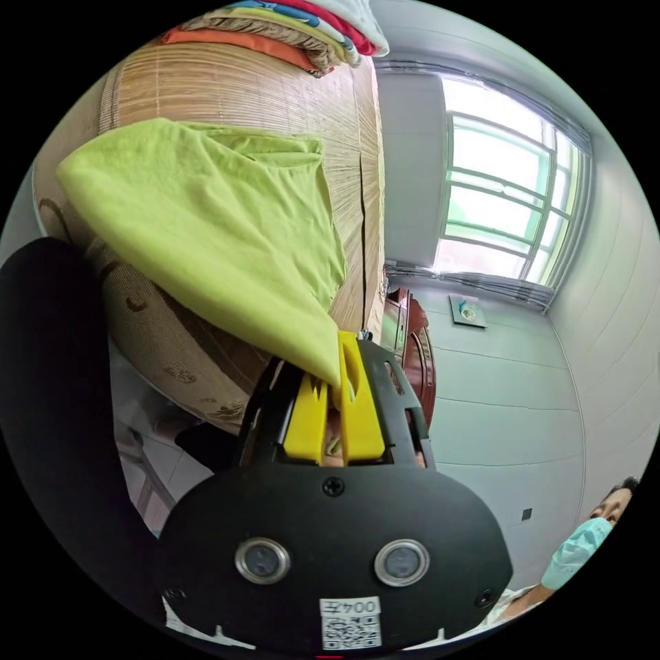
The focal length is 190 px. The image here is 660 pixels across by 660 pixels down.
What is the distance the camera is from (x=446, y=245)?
2471mm

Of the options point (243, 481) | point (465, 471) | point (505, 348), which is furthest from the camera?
point (505, 348)

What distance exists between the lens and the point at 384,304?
2441mm

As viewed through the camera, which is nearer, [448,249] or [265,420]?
[265,420]

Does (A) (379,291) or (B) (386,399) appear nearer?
(B) (386,399)

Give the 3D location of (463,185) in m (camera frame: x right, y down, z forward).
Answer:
(1.727, -1.988, 1.737)

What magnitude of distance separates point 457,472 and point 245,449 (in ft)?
7.600

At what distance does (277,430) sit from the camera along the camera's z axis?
0.219 ft

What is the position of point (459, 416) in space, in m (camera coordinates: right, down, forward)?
(1.406, 0.887, 1.766)

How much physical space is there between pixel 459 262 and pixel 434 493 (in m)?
3.455

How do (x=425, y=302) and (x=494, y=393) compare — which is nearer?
(x=494, y=393)

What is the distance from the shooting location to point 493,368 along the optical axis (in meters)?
2.001

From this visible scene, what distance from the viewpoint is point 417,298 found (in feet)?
9.233

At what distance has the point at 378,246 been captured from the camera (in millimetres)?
1572

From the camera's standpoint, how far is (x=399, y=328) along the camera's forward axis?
2202 millimetres

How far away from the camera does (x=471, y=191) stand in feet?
5.796

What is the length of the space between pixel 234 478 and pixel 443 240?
10.696 ft

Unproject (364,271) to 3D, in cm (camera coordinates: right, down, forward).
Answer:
(18.9, -37.9, 109.2)

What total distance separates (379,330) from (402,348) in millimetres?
343

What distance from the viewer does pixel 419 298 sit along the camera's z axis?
2.819m

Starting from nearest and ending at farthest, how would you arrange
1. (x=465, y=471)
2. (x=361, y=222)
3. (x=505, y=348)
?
(x=361, y=222)
(x=465, y=471)
(x=505, y=348)

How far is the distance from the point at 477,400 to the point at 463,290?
72.63 inches

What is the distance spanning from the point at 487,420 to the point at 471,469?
59.6 centimetres
